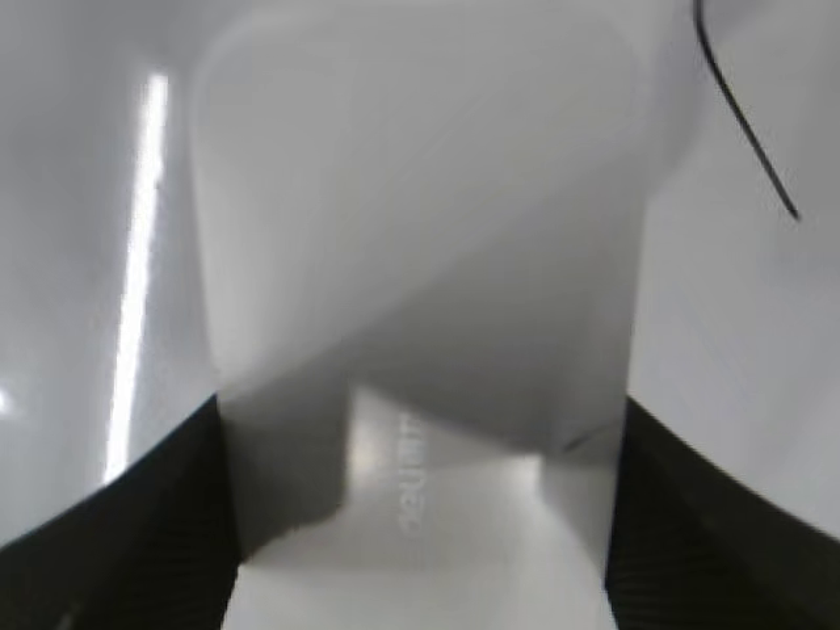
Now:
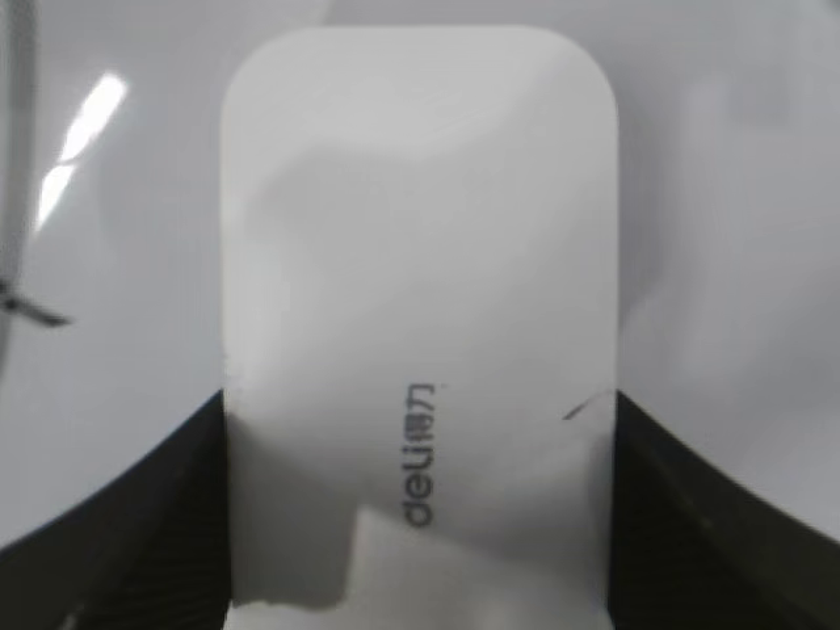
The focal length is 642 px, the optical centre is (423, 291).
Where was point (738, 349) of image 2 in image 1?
out of view
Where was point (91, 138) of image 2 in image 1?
out of view
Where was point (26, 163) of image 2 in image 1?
out of view
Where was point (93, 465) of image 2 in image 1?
out of view
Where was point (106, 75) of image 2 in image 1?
out of view
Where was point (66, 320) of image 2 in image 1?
out of view
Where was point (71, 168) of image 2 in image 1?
out of view
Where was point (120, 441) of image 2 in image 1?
out of view
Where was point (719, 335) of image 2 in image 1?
out of view
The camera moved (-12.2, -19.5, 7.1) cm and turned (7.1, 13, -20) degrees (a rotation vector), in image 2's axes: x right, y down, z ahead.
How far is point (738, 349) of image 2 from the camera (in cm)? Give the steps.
Same point in image 1: out of view, so can't triangulate
Depth: about 13.1 cm
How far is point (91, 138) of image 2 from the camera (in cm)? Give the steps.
Same point in image 1: out of view, so can't triangulate
Depth: about 12.9 cm
